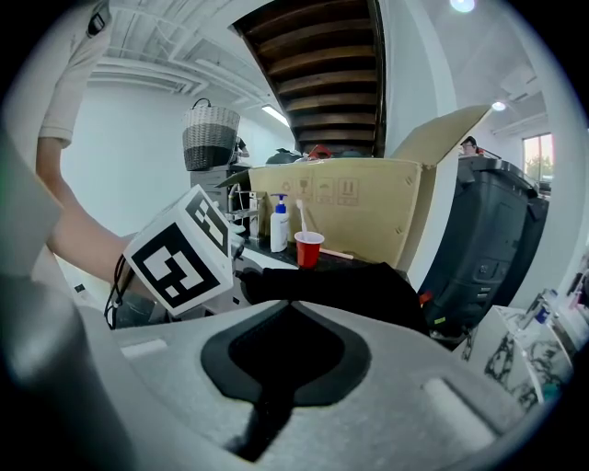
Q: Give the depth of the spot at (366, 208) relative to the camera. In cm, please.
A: 32.0 centimeters
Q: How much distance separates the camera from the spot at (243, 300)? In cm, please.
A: 12.7 centimeters
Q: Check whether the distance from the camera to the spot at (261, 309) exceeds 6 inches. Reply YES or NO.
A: NO
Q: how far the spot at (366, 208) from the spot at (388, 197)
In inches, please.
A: 2.3 inches
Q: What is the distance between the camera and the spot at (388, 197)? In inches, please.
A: 11.1 inches
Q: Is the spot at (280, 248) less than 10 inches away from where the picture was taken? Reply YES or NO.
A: NO
